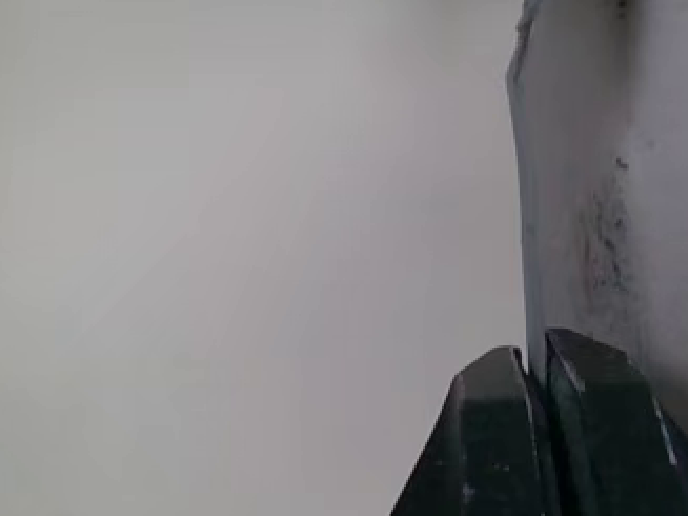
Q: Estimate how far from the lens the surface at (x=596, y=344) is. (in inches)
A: 3.3 inches
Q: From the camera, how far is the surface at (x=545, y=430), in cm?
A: 7.6 centimeters
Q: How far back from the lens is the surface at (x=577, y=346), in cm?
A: 8.3 centimeters
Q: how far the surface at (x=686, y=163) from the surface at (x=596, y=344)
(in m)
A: 0.044 meters
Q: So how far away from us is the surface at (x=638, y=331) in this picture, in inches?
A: 4.0 inches
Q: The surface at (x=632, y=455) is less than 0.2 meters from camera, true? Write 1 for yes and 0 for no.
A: 1
